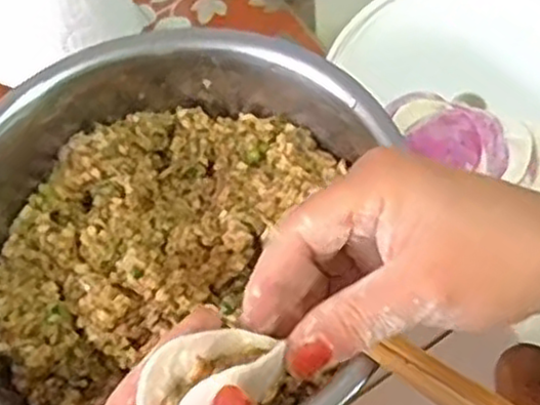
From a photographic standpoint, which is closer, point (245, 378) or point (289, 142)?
point (245, 378)

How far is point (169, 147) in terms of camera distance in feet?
1.75

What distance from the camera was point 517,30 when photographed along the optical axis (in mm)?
566

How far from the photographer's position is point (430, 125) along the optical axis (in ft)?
1.77

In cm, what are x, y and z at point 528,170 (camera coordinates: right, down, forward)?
(18.8, -2.3, 52.8)

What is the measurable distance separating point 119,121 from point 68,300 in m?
0.13

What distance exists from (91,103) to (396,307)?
0.35 m

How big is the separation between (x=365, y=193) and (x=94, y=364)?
24.3 centimetres

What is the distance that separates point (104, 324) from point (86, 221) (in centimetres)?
8.6

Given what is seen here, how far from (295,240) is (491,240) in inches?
2.77

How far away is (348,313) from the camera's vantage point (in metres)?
0.26

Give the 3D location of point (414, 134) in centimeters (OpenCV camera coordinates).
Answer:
(10.6, -4.9, 54.0)

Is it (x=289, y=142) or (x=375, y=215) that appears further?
(x=289, y=142)

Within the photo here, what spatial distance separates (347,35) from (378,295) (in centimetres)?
35.7

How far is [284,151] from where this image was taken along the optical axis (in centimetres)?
50.6

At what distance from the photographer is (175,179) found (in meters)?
0.52

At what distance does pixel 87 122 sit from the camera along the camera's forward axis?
0.54 meters

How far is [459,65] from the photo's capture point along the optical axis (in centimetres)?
56.7

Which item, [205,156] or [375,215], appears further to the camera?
[205,156]

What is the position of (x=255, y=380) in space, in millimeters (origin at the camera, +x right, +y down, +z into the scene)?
(-4, 60, 252)

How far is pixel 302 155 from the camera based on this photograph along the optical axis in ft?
1.67
